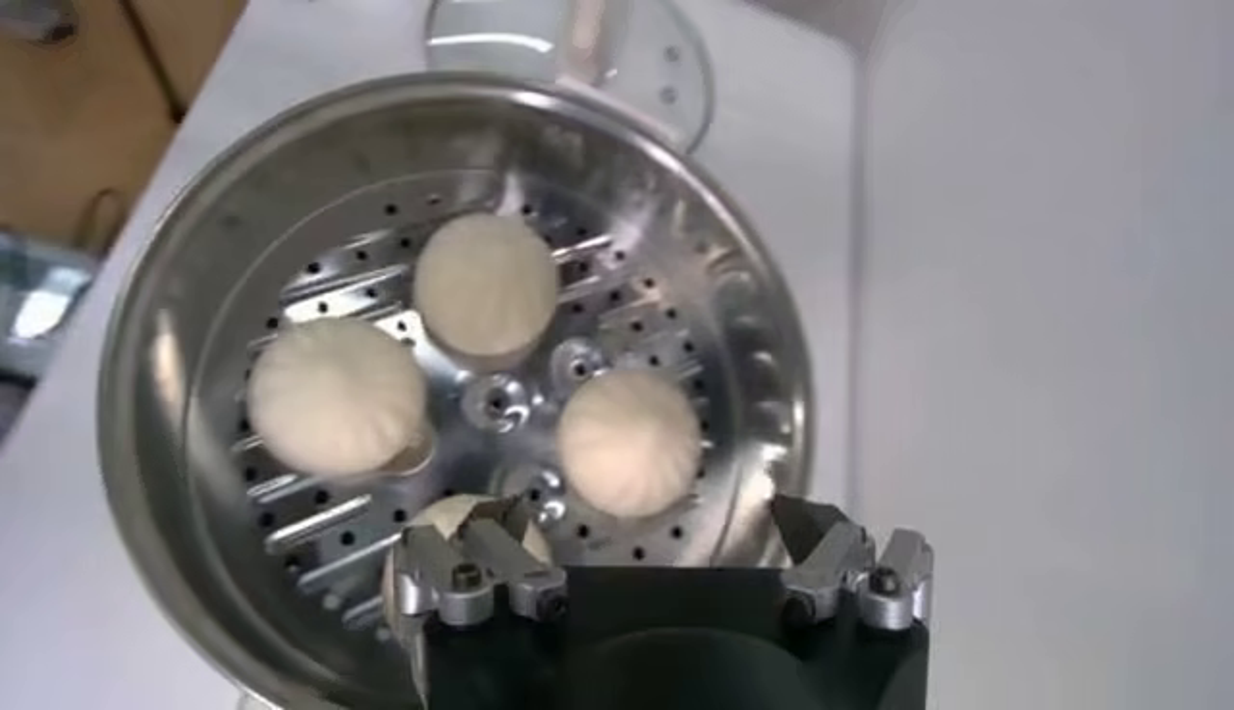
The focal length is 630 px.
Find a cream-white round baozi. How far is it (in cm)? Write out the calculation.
Pixel: (627, 427)
Edges: (629, 369), (629, 516)
Size in the image = 516 - 369 = 147 px
Real size ≈ 7.4 cm
Distance from the camera = focal length × real size / size in the image = 630 × 7.4 / 147 = 31.7 cm
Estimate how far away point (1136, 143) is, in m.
0.37
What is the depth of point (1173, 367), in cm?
31.7
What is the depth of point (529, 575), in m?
0.15
